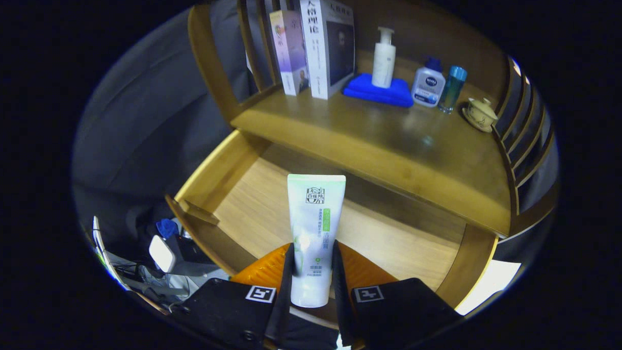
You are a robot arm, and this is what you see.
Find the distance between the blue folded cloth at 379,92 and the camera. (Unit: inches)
The camera is 10.1 inches from the blue folded cloth at 379,92.
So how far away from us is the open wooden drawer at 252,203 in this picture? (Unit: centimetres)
30.1 centimetres from the camera.
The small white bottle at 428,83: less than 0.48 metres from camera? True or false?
true
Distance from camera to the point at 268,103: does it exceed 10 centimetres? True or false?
true
